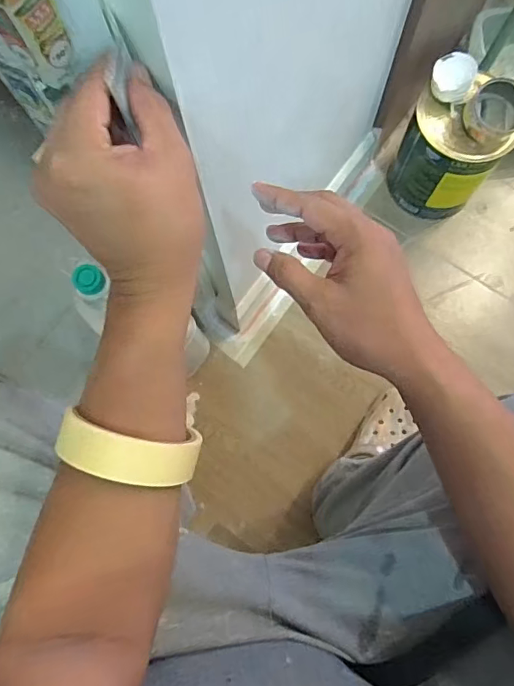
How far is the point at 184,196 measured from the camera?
273 millimetres

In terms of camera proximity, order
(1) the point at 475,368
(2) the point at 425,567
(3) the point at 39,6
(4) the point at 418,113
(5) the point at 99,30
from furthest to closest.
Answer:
(1) the point at 475,368
(4) the point at 418,113
(2) the point at 425,567
(5) the point at 99,30
(3) the point at 39,6

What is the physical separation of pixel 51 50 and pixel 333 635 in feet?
1.466

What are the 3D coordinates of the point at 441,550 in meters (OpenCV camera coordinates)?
(0.144, 0.161, 0.392)

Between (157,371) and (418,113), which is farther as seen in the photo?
(418,113)

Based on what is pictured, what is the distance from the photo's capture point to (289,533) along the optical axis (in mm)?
821

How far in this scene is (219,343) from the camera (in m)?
0.878

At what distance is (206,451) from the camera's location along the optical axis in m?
0.863

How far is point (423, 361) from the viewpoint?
30.4cm

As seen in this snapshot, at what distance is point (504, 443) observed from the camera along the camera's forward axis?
30.5cm

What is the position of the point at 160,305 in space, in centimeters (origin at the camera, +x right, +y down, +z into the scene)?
(-5.7, -2.3, 28.5)

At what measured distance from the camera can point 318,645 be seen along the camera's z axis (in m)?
0.398

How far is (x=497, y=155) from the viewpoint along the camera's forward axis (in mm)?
728

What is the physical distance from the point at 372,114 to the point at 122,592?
2.524 feet

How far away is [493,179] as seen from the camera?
3.010ft

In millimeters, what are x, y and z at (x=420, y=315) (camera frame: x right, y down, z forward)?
(105, -18, 314)

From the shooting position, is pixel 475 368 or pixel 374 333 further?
pixel 475 368

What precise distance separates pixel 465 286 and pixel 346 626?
67.2 cm

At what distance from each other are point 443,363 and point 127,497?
20.8 cm

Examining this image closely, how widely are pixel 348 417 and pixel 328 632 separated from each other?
462 millimetres

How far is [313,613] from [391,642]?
0.202 ft

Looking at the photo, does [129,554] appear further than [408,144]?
No

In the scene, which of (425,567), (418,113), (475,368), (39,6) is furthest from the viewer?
(475,368)
